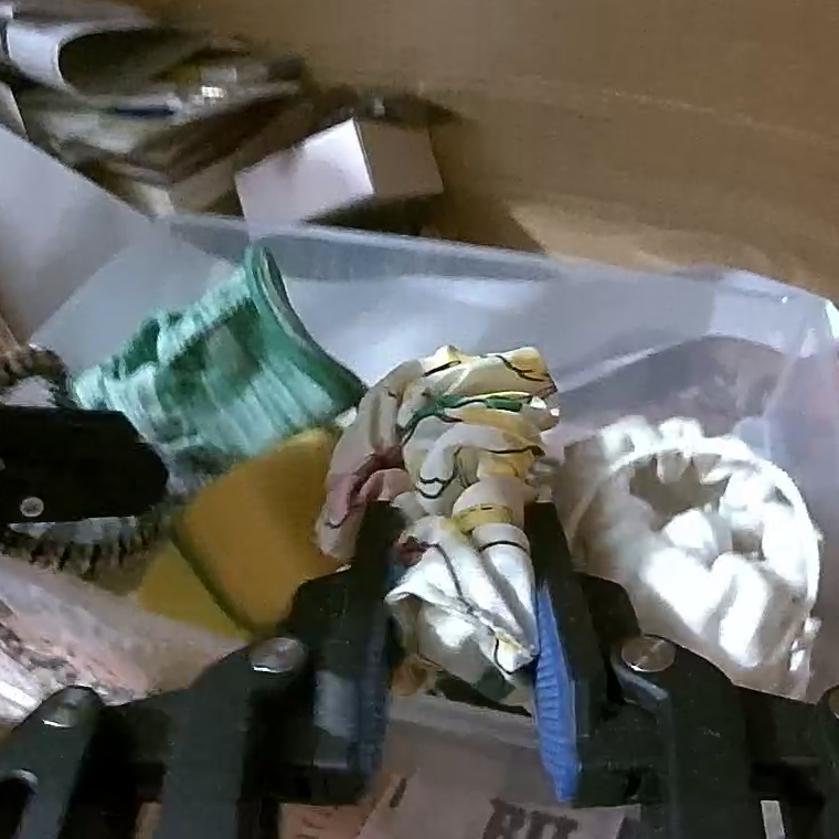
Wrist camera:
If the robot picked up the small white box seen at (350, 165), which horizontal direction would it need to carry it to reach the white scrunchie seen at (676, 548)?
Right.

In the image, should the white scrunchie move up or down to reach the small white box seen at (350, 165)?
Up.

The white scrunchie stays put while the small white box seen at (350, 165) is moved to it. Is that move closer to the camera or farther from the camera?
Closer.

